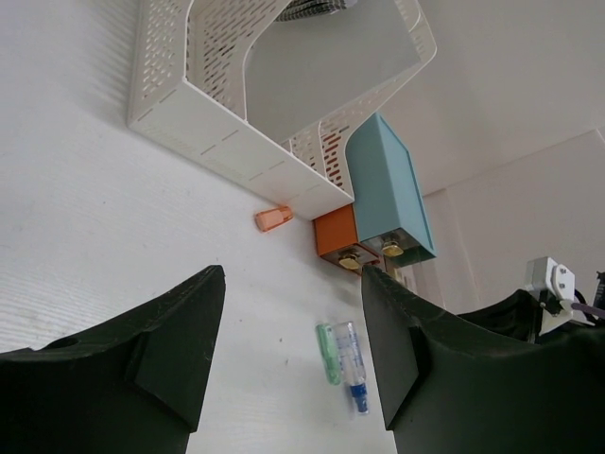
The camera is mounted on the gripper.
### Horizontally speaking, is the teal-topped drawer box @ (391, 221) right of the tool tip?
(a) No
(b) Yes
(b) Yes

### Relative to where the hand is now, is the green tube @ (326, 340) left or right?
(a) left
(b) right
(b) right

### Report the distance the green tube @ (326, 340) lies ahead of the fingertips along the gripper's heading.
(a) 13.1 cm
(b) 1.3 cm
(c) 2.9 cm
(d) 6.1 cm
(a) 13.1 cm

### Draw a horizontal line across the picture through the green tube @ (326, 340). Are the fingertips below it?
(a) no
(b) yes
(a) no

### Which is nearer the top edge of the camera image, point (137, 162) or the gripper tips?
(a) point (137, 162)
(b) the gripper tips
(a) point (137, 162)

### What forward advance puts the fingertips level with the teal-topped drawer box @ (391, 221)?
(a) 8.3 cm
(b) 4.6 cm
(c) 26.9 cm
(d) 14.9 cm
(c) 26.9 cm

